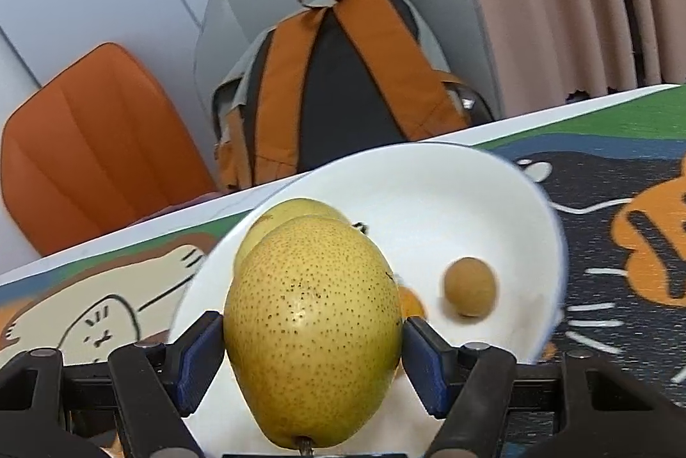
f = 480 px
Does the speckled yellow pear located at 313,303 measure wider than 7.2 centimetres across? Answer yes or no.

No

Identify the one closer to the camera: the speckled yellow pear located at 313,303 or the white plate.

speckled yellow pear

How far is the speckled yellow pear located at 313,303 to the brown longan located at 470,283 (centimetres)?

10.7

